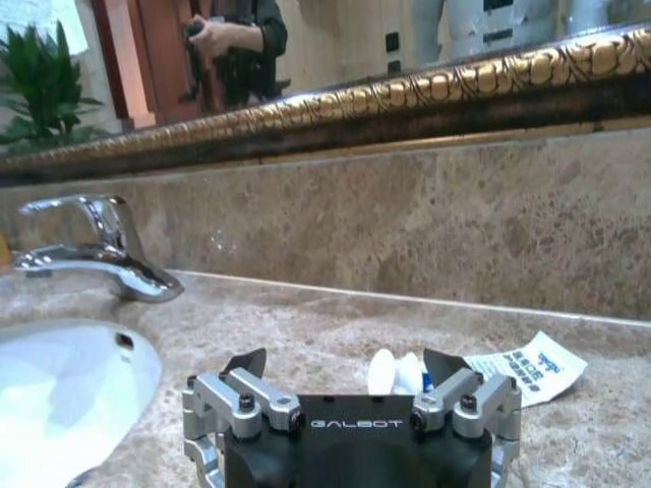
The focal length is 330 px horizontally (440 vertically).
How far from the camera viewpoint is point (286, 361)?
310mm

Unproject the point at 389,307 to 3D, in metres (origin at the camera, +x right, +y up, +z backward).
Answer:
(0.067, -0.046, -0.363)

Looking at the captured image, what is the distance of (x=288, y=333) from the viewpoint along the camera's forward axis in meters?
0.348

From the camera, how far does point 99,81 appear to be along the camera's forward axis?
1.397 meters

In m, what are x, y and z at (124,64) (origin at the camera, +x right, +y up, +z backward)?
(-1.338, 0.927, -2.170)

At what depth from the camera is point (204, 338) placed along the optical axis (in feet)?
1.209

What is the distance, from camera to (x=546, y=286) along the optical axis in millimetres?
305

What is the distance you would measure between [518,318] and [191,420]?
0.290 meters

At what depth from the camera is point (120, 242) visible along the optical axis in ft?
1.526

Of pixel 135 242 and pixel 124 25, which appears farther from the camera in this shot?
pixel 124 25

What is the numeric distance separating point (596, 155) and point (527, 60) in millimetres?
81

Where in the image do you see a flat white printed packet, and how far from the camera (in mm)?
[529,367], 252 mm

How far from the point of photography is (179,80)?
215.7cm

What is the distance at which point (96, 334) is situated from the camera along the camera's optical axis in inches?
19.50

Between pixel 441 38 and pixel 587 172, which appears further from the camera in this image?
pixel 441 38

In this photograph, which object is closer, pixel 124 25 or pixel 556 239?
pixel 556 239

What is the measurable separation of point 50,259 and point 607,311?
1.986 ft

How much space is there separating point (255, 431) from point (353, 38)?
9.498ft
